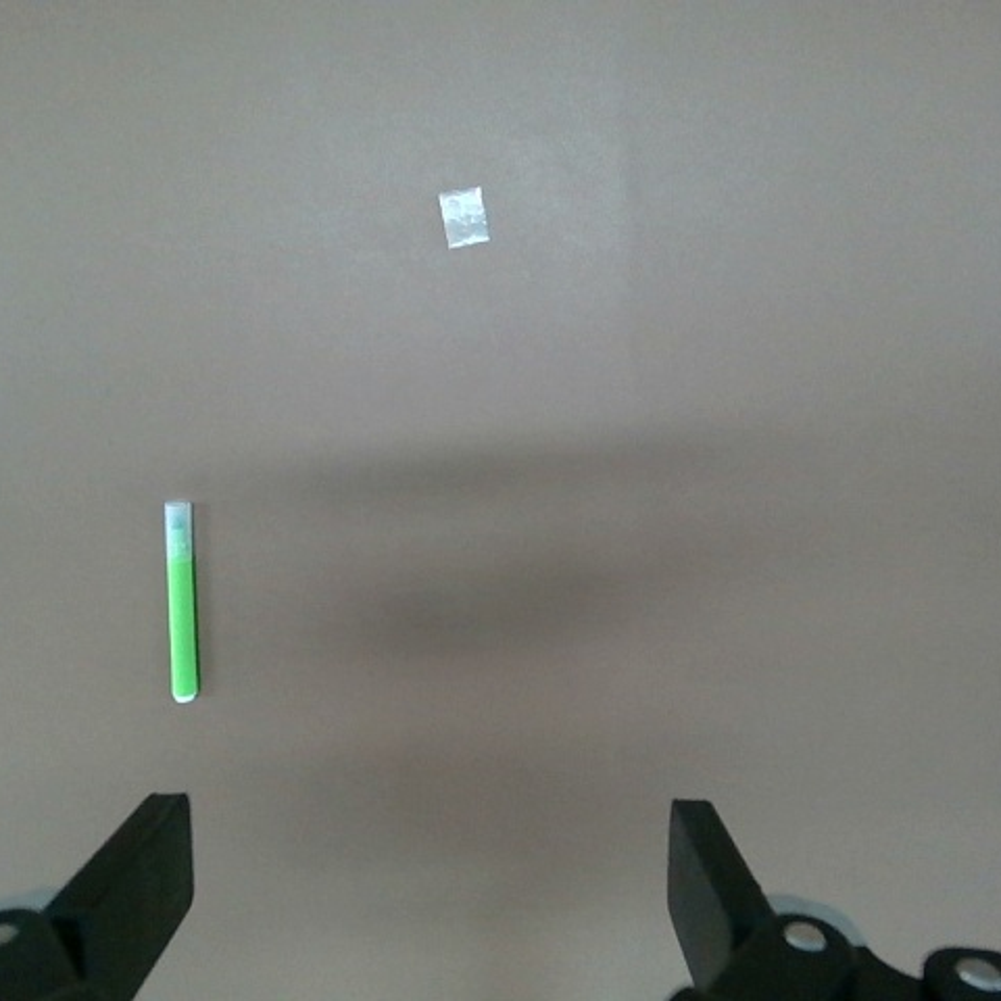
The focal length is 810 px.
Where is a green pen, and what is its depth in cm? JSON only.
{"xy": [178, 522], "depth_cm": 50.2}
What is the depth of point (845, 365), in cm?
47.0
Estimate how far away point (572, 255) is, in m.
0.461
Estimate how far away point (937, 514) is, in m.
0.489
